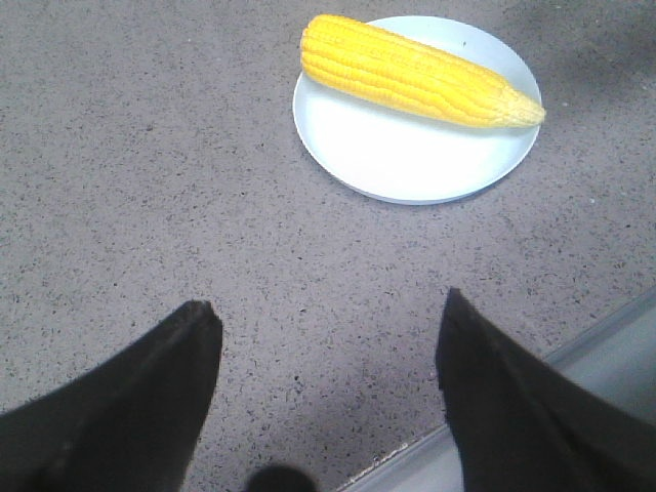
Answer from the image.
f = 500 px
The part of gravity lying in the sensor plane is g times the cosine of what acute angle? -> approx. 62°
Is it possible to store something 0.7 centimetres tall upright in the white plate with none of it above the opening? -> yep
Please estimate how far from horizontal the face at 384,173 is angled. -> approx. 7°
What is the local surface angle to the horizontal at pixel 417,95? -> approx. 73°
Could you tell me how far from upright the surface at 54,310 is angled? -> approx. 90°
